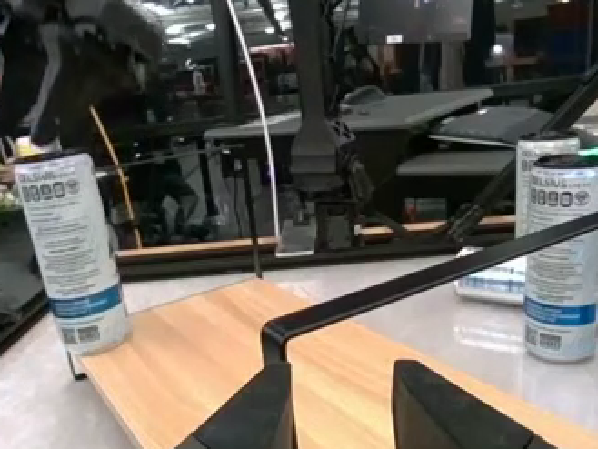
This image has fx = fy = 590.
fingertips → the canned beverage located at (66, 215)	37 centimeters
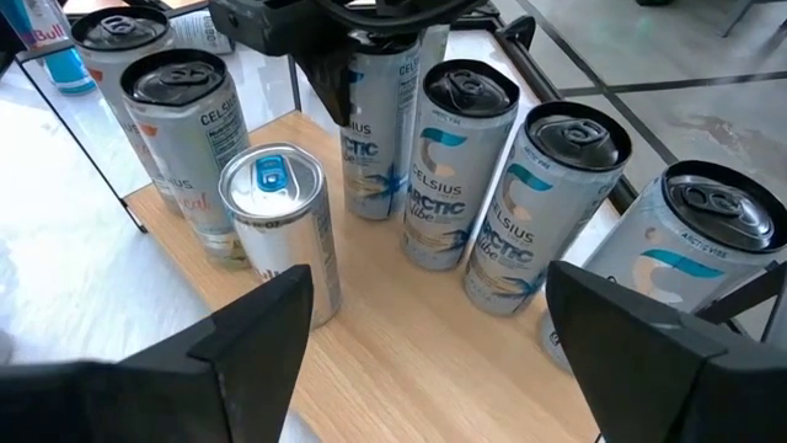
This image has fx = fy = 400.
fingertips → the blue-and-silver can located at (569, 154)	12 centimeters
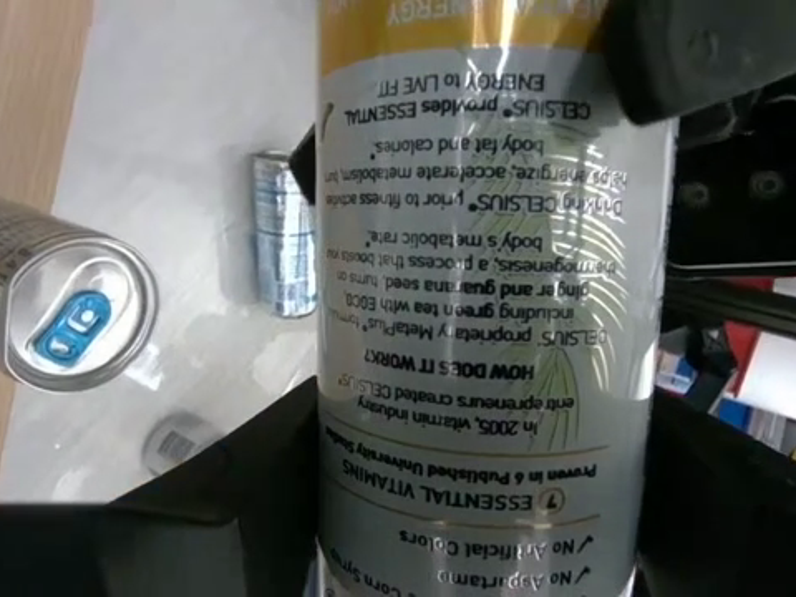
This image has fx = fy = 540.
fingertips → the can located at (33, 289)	13 centimeters
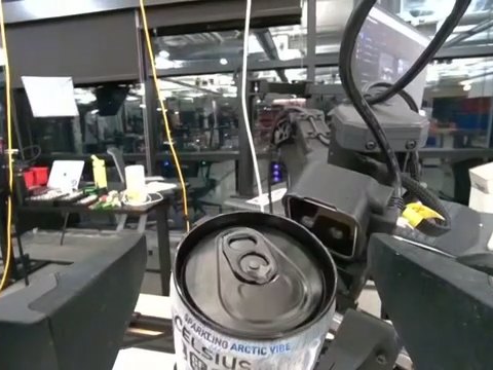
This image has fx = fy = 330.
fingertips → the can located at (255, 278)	1 centimeter
